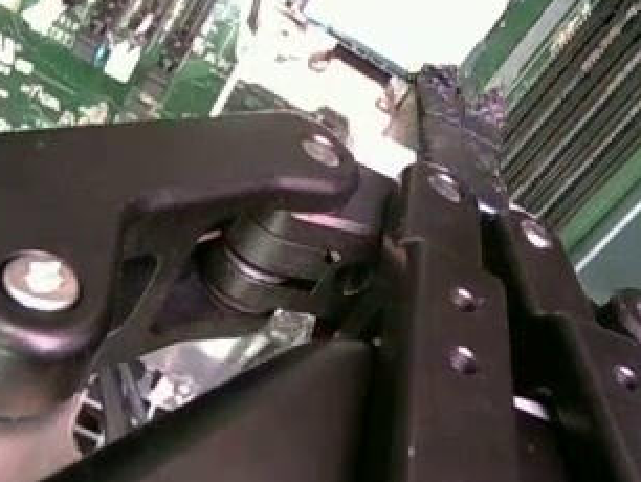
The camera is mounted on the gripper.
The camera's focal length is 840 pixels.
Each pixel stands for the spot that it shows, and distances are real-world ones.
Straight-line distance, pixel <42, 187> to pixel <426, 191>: 54 millimeters.
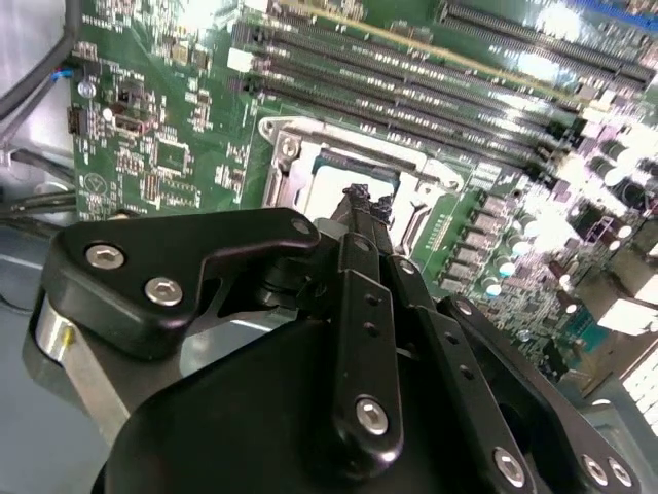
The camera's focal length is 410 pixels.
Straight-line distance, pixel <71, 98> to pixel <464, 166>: 192 millimeters.
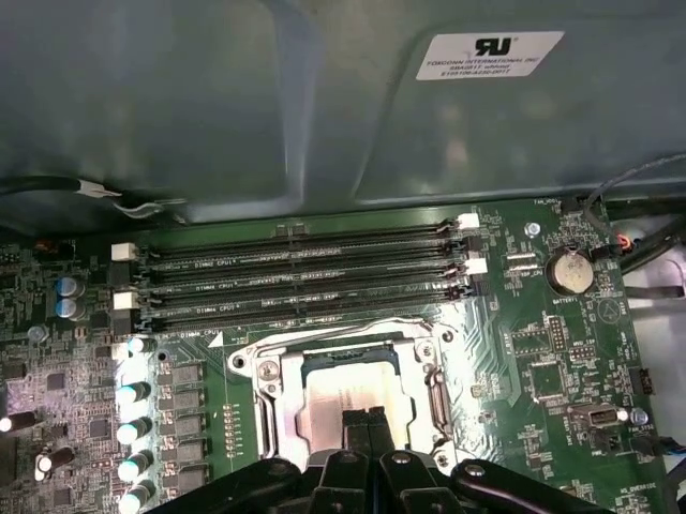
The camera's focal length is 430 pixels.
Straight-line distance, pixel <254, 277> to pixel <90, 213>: 70 millimeters.
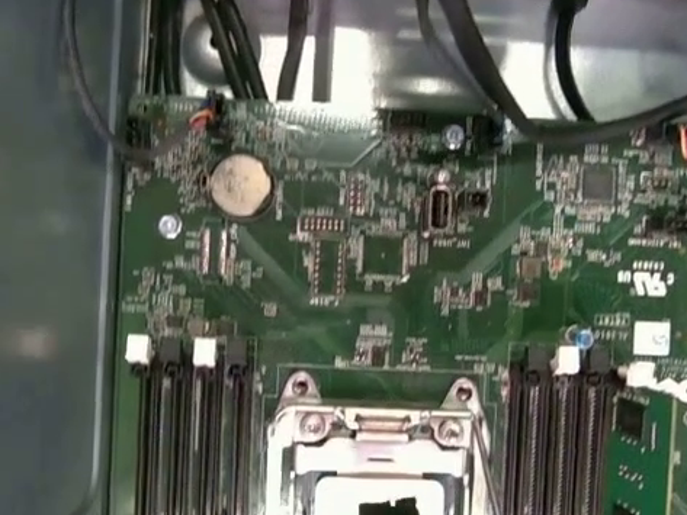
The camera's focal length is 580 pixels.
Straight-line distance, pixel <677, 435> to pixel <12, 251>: 215 millimeters.
